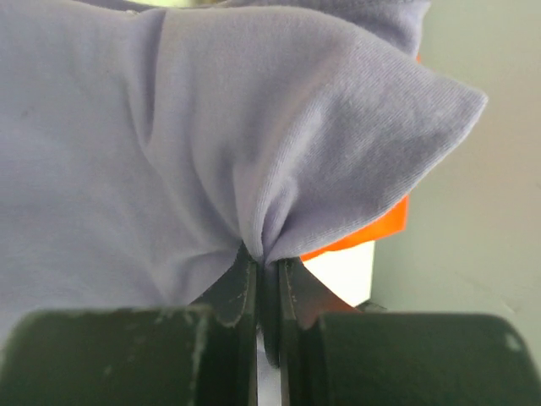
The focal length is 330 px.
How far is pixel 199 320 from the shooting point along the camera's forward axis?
1.44 inches

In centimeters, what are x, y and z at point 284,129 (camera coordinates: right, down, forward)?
(0.5, -2.3, 10.3)

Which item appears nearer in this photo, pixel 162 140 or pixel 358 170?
pixel 358 170

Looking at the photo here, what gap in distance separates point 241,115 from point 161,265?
0.090 metres

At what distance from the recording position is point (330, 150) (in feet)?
0.349

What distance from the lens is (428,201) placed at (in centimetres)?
45.8

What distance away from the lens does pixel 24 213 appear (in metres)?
0.177

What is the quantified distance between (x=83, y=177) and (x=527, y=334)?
0.498 metres

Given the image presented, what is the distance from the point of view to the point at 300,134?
102mm

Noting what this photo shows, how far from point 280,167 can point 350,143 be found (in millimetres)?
24

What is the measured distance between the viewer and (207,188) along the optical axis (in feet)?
0.481

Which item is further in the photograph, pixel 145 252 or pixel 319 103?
pixel 145 252

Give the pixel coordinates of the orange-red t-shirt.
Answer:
[374, 233]

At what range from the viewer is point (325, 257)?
0.442m

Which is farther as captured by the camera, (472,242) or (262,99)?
(472,242)

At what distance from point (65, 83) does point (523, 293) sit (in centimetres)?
50.0

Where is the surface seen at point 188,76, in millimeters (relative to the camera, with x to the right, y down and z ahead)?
(-32, -52, 135)

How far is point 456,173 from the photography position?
0.430m
